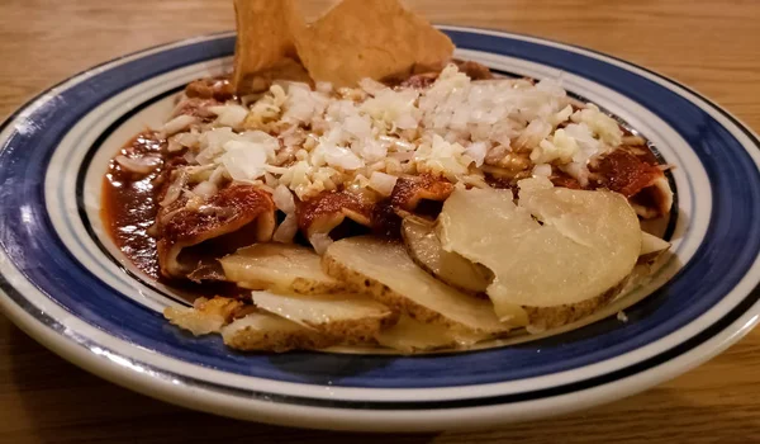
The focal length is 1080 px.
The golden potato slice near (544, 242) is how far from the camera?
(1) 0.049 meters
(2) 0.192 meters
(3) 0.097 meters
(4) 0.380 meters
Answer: (4)
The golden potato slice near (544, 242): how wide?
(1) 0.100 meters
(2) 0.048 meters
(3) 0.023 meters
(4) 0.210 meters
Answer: (2)
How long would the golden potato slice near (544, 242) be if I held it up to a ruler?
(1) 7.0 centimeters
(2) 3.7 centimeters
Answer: (1)
